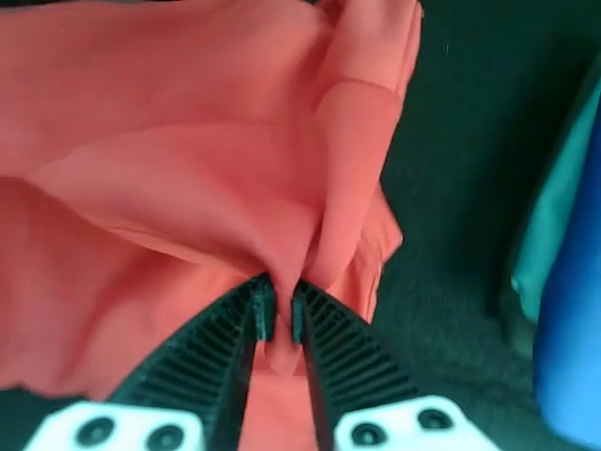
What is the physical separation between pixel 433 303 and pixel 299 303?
131mm

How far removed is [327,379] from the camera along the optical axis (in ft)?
0.299

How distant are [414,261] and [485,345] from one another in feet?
0.207

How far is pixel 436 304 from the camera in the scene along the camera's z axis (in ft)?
0.760

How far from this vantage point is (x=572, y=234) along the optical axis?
190 millimetres

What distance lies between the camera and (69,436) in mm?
70

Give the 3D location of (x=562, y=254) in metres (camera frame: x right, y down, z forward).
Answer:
(0.113, 0.013, 0.191)

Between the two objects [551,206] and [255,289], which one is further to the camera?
[551,206]

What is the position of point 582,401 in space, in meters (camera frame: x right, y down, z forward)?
(0.110, 0.071, 0.171)

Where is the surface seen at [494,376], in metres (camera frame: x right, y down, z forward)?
(0.103, 0.084, 0.239)

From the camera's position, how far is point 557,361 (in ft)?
0.579

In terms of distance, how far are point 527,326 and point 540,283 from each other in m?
0.024

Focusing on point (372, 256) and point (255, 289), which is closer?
point (255, 289)

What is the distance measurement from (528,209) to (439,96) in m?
0.075

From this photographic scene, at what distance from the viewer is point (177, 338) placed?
99mm

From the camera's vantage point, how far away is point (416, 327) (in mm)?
232

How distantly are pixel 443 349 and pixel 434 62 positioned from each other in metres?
0.153

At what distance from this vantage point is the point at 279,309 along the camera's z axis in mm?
133

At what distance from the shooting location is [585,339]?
171mm
